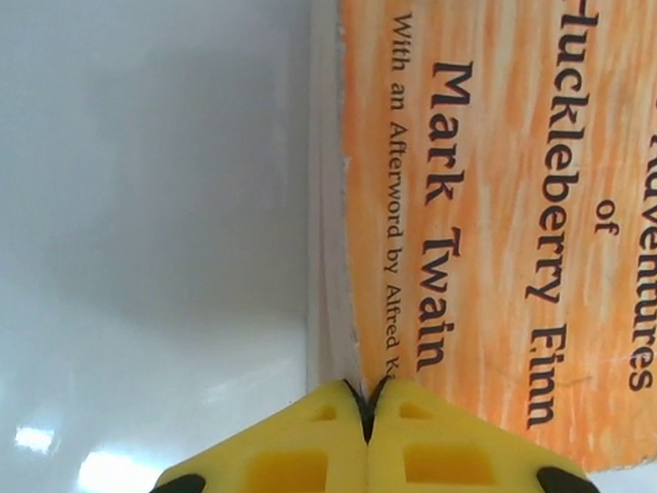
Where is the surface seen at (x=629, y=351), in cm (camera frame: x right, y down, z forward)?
(5.9, 2.1, 10.2)

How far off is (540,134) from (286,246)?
0.05m

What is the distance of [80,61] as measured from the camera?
0.289ft

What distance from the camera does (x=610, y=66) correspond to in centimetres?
8.9

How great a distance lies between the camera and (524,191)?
0.09m

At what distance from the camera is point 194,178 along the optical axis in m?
0.10

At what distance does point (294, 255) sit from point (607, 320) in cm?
6.2

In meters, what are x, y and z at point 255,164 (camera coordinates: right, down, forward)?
(-0.013, -0.015, 0.099)

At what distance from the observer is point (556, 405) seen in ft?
0.33

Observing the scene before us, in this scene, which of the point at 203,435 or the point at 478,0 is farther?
the point at 203,435

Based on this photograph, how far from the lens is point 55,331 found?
0.323ft

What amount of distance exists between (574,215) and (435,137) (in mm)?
31

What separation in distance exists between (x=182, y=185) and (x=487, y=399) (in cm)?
6.7

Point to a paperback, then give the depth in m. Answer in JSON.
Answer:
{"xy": [537, 164], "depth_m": 0.090}

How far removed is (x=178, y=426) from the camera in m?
0.11

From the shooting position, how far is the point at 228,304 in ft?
0.34

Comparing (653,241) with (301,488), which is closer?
(301,488)
